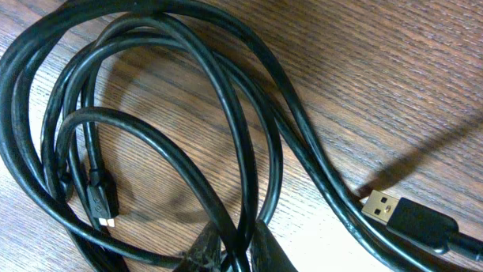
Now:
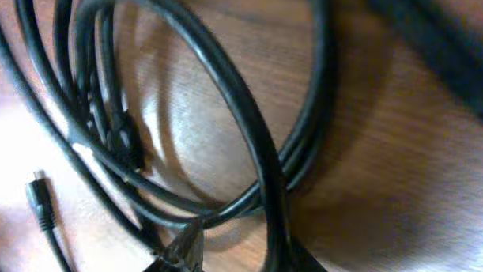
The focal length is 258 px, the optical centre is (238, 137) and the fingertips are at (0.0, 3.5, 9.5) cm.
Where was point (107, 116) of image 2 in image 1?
[84, 175]
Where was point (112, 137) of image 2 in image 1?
[91, 191]
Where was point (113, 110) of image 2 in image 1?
[91, 168]
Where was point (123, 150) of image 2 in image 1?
[100, 204]
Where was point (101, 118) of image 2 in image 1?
[77, 176]
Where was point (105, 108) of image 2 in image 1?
[80, 166]
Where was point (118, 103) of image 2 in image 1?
[98, 160]
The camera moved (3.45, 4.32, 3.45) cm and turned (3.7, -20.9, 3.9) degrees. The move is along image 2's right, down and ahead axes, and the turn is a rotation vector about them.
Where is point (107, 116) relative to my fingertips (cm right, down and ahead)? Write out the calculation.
Same point in image 1: (84, 175)
Lens distortion: small
Without the rotation = (84, 175) rotated by (-3.7, 20.9, -3.9) degrees = (195, 193)
Parallax in x = 195 - 107 = 88 px
Pixels from centre = 195 - 238 = -43 px
Depth = (focal length * move right - pixels from centre * move ahead) / parallax = (258 * 3.45 - (-43) * 3.45) / 88 = (890.1 - (-148.35)) / 88 = 1038.45 / 88 = 11.8 cm
Right of the camera = (x - centre x) * depth / focal length = (107 - 238) * 11.8 / 258 = -6.0 cm
Down from the camera = (y - centre y) * depth / focal length = (116 - 137) * 11.8 / 258 = -1.0 cm
Offset = (right, down, depth) - fingertips = (-6.0, -1.0, 11.8) - (0.0, 3.5, 9.5) = (-6.0, -4.5, 2.3) cm
Would the fingertips close on that exact spot? no
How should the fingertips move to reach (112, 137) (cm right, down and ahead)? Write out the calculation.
Same point in image 1: (91, 191)
Lens distortion: small
Without the rotation = (91, 191) rotated by (-3.7, 20.9, -3.9) degrees = (201, 207)
Parallax in x = 201 - 112 = 89 px
Pixels from centre = 201 - 238 = -37 px
Depth = (focal length * move right - pixels from centre * move ahead) / parallax = (258 * 3.45 - (-37) * 3.45) / 89 = (890.1 - (-127.65)) / 89 = 1017.75 / 89 = 11.4 cm
Right of the camera = (x - centre x) * depth / focal length = (112 - 238) * 11.4 / 258 = -5.6 cm
Down from the camera = (y - centre y) * depth / focal length = (137 - 137) * 11.4 / 258 = 0.0 cm
Offset = (right, down, depth) - fingertips = (-5.6, 0.0, 11.4) - (0.0, 3.5, 9.5) = (-5.6, -3.5, 1.9) cm
Would the fingertips close on that exact spot? no
